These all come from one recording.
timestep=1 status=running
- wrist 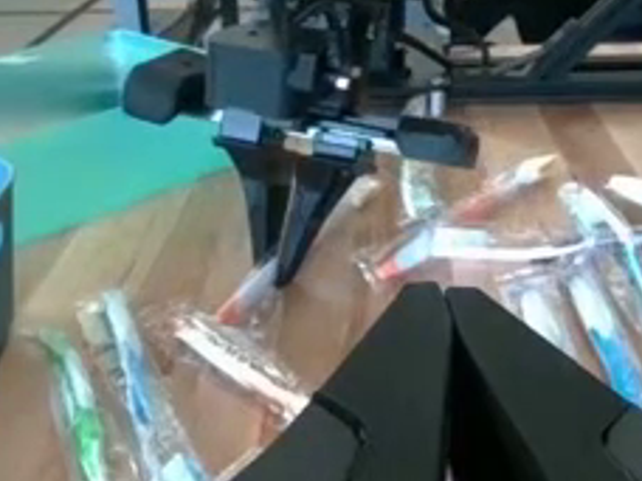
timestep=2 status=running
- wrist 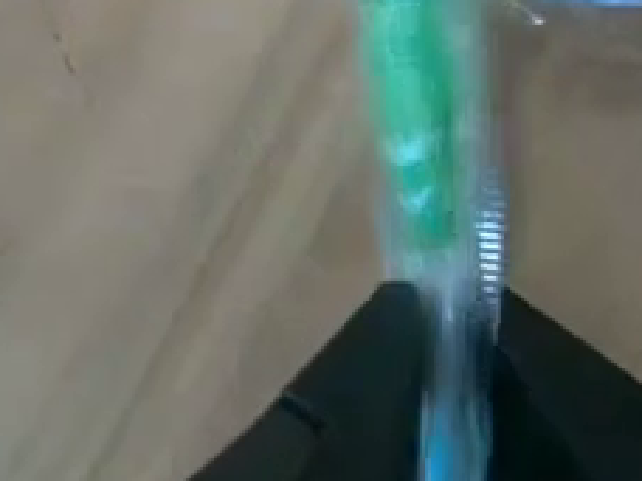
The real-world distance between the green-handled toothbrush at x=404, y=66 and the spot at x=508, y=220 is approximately 2.1 centimetres.
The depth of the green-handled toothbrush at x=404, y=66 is 10.0 centimetres.
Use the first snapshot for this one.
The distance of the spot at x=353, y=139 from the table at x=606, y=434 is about 38.5 centimetres.
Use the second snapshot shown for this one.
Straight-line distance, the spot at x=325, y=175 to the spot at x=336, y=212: 0.5 centimetres.
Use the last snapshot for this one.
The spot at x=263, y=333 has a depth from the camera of 10.9 centimetres.
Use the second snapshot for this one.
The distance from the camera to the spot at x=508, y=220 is 10.1 centimetres.
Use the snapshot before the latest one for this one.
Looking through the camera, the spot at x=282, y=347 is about 44.2 centimetres away.
